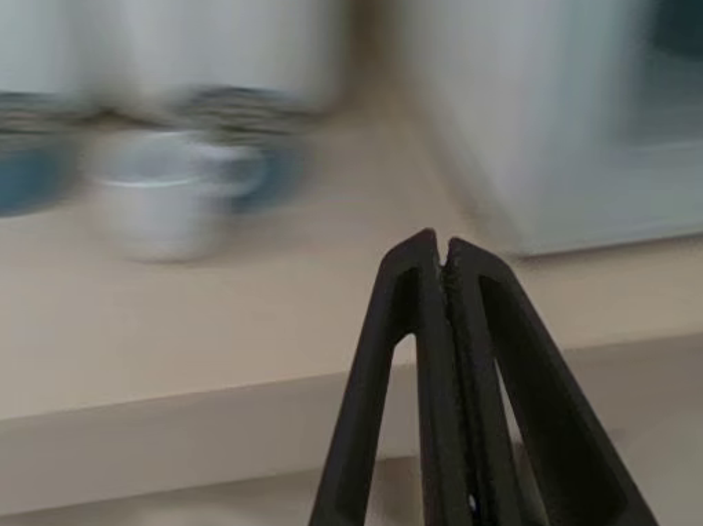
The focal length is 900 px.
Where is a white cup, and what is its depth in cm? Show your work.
Position in the image: (171, 178)
Endpoints: (179, 131), (179, 260)
Apparent size = 260 - 131 = 129 px
Real size: about 9.3 cm
Depth = focal length * real size / apparent size = 900 * 9.3 / 129 = 64.9 cm
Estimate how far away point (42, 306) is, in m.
0.623
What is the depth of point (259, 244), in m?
0.677
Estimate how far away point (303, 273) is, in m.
0.651
